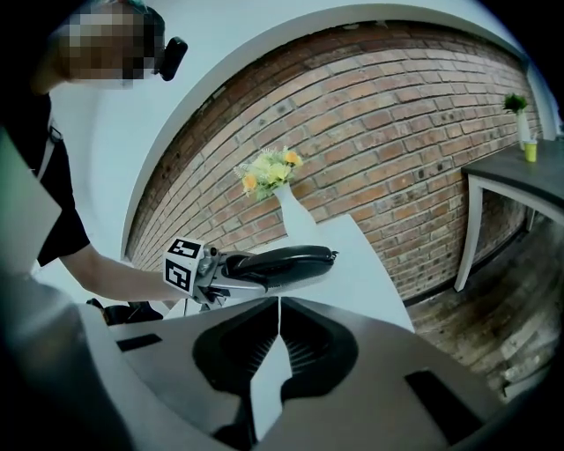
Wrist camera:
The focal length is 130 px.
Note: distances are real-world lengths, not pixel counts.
Any idea how far the spot at [371, 144] is from the spot at [240, 291]? Round it.
Close to 56 centimeters.
Give the depth of the spot at [240, 291] relative to the camera. Round it.
Roughly 20 centimeters.
In this image, is the spot at [371, 144] over 17 centimeters away from the camera? Return a boolean.
true
